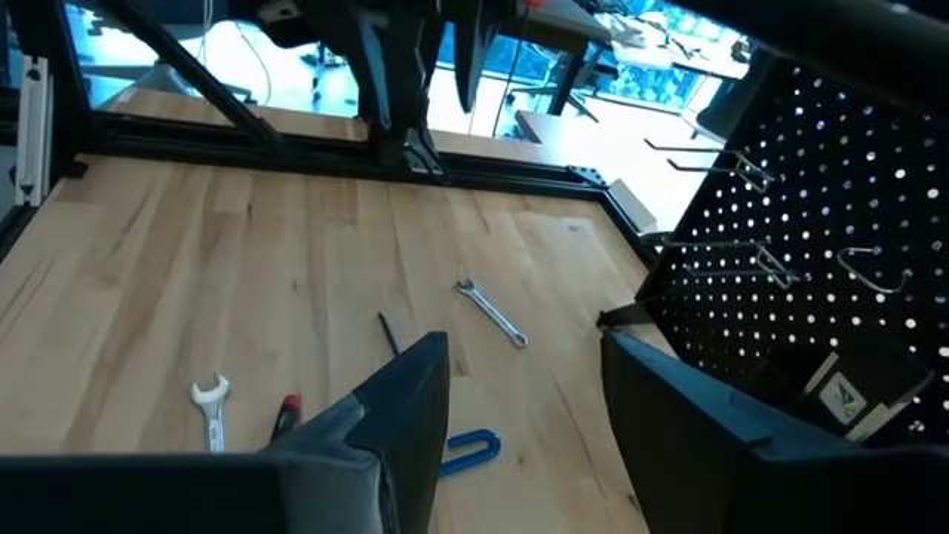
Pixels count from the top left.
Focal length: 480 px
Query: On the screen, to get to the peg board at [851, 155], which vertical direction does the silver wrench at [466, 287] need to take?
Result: Up.
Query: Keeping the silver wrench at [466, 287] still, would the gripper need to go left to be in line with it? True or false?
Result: True.
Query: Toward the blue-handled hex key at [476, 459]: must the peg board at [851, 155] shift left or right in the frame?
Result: Left.
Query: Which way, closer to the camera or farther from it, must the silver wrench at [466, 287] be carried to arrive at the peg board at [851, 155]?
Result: Closer.
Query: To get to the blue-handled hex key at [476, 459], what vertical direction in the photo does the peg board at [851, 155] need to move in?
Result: Down.
